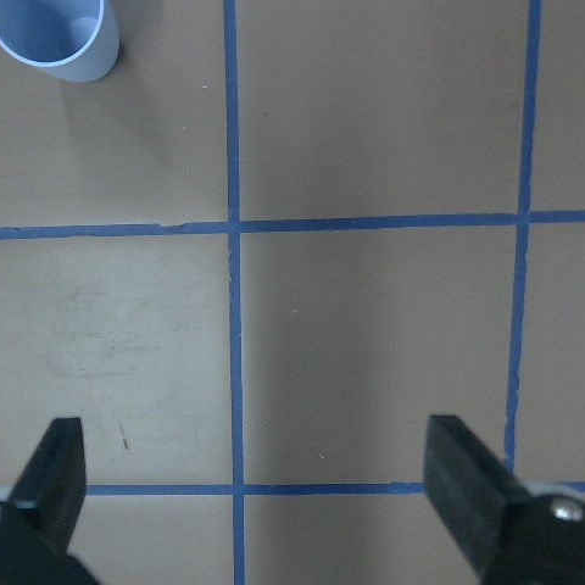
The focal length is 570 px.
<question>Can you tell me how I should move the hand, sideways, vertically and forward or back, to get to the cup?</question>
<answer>14.1 centimeters to the left, 17.7 centimeters up, 34.4 centimeters forward</answer>
